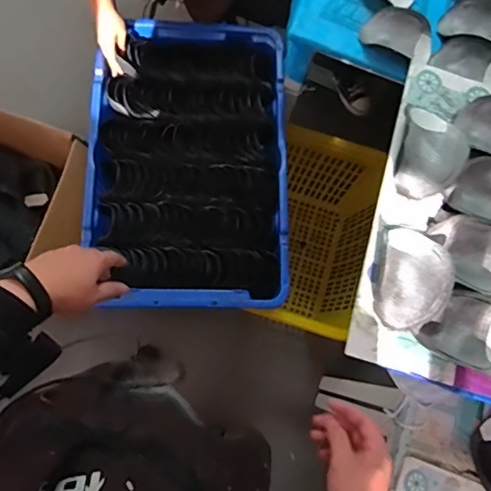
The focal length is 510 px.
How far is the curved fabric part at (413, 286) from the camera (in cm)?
70.9
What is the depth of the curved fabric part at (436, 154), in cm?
75.1
